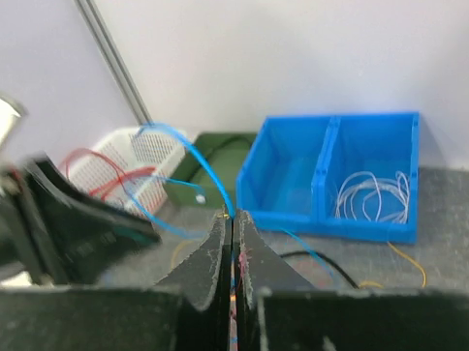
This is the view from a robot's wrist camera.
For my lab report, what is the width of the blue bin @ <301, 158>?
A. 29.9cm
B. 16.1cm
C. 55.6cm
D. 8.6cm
A
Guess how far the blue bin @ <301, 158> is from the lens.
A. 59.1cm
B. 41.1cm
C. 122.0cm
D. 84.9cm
D
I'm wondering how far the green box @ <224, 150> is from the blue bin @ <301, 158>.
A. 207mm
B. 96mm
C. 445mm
A
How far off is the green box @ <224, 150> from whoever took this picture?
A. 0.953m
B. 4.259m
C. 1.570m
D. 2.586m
A
